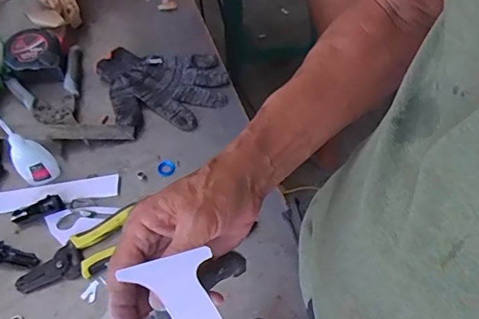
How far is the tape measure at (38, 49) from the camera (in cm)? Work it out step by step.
Edges: (3, 51), (64, 51)
Physical size: about 9.3 cm
Size in the image = 64 - 3 = 61 px
Focal length: about 460 px
Distance from the camera = focal length * physical size / size in the image = 460 * 9.3 / 61 = 70.1 cm
